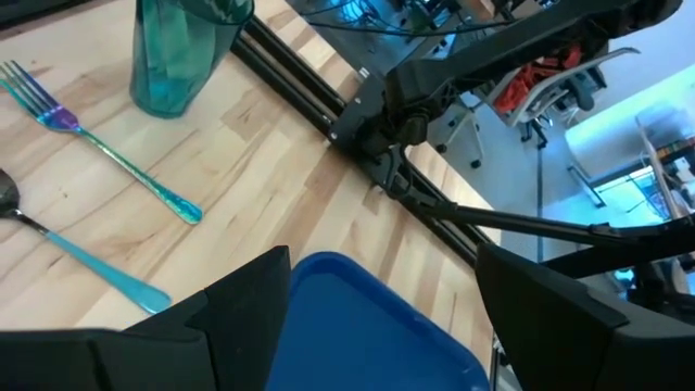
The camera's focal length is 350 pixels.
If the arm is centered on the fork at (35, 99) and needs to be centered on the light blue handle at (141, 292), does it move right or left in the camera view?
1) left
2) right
2
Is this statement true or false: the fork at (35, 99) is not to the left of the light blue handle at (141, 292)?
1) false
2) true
1
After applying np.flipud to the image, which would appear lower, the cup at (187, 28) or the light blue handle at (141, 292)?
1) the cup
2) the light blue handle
1
